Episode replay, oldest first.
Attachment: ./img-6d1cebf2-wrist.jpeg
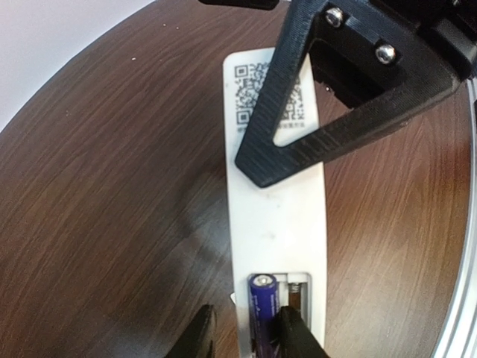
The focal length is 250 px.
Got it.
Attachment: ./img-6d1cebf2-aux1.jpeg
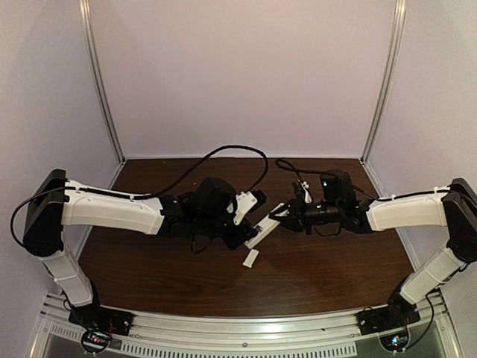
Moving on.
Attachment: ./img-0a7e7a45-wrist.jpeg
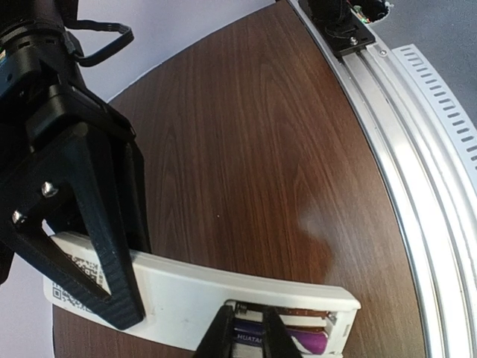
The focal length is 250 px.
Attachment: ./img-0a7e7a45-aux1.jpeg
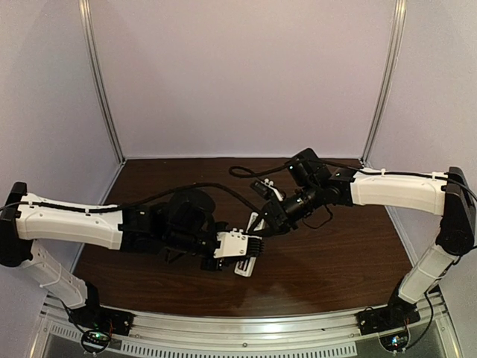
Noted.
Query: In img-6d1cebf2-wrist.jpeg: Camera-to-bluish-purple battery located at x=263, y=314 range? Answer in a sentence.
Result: It's about 8.2 cm away.
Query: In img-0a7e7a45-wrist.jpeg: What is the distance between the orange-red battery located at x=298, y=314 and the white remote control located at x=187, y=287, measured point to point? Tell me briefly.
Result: roughly 4.9 cm
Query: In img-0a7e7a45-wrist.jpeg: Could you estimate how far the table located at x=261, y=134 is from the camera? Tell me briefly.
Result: Maybe 32.3 cm.
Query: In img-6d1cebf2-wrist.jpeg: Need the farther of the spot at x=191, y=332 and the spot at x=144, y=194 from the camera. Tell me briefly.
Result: Probably the spot at x=144, y=194.
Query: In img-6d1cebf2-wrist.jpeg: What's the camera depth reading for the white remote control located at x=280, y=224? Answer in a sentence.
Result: I'd say 8.7 cm.
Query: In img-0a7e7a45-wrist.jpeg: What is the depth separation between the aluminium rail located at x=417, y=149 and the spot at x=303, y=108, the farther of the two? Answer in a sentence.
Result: It's 8.5 cm deeper.
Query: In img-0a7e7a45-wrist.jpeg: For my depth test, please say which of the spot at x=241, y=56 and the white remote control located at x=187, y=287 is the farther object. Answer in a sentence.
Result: The spot at x=241, y=56 is farther.
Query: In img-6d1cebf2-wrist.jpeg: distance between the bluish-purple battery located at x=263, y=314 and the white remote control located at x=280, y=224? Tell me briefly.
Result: 3.3 cm or so.
